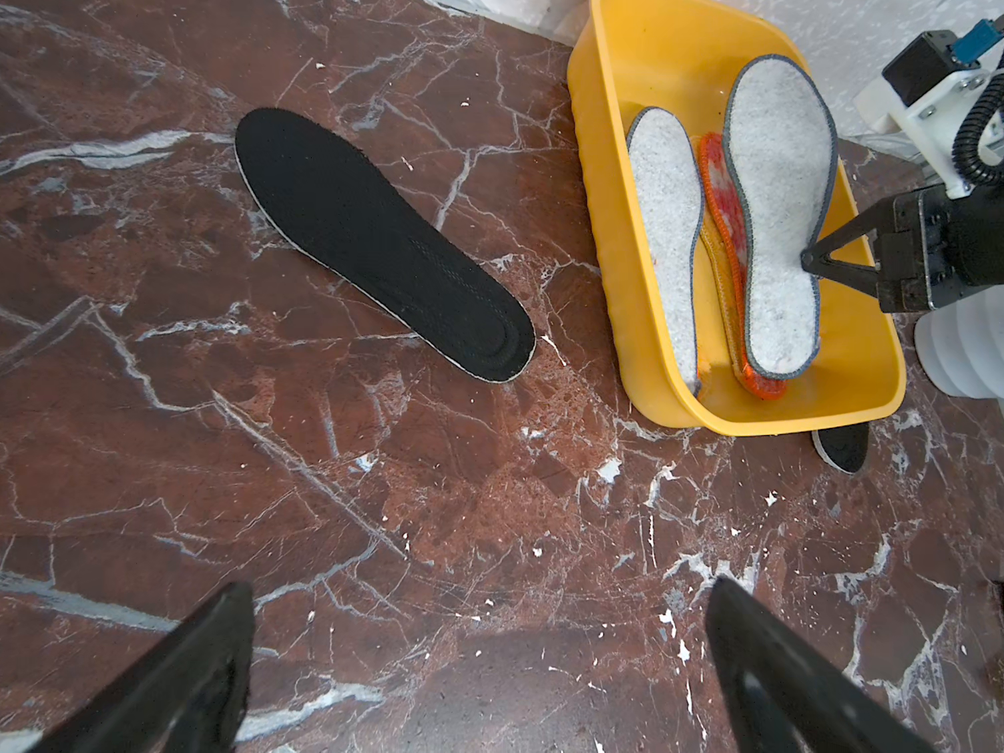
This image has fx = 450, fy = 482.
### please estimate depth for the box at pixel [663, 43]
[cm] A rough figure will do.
Looks like 42 cm.

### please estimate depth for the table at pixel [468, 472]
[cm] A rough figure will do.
Looks like 29 cm.

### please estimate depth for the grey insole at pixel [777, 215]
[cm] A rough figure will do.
Looks like 37 cm.

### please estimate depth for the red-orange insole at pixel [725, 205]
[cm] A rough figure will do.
Looks like 40 cm.

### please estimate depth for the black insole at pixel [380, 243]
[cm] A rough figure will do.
Looks like 30 cm.

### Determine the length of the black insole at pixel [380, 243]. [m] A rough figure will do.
Approximately 0.24 m.

